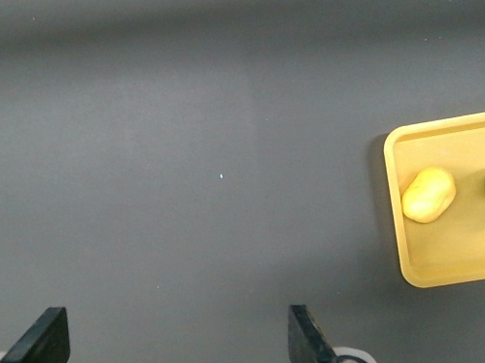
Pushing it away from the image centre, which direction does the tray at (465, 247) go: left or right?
Right
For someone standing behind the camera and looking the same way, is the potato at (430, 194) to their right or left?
Right
